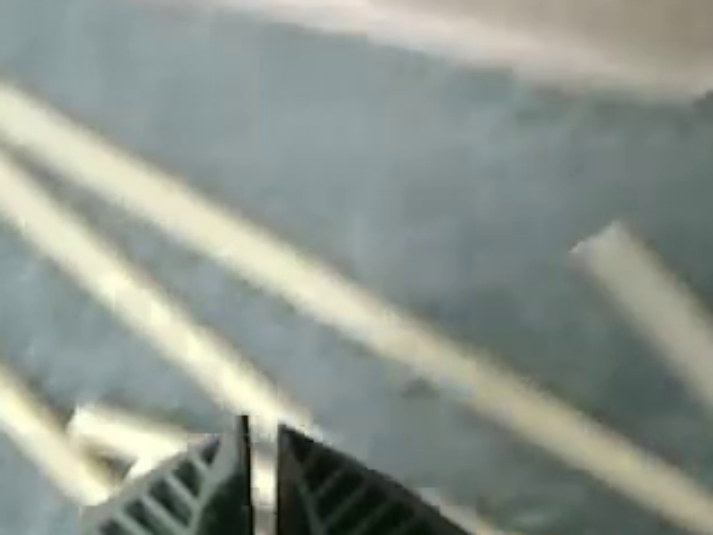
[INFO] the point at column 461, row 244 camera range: 8 inches
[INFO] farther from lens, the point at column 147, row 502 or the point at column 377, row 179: the point at column 377, row 179
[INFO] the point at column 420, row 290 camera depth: 8 inches
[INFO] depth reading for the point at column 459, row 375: 8 inches
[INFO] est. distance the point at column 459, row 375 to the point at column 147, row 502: 4 inches
